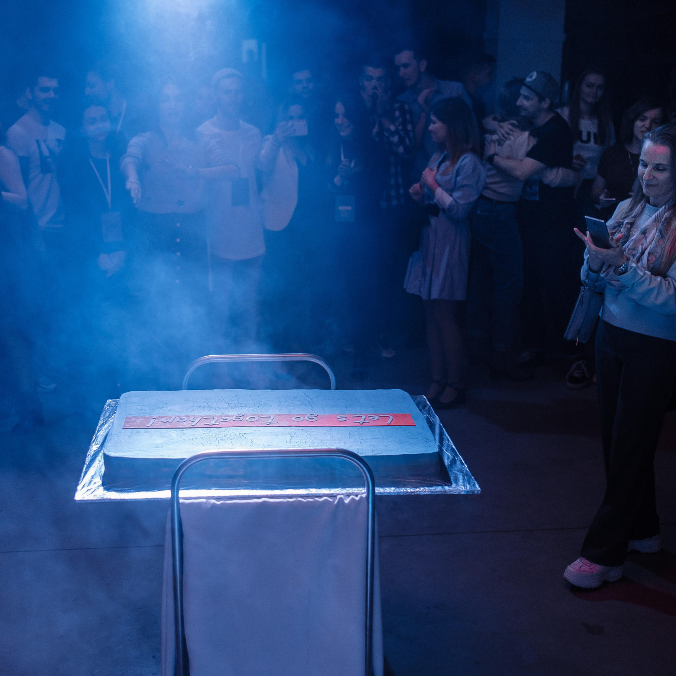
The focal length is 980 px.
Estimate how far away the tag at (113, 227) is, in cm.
535.0
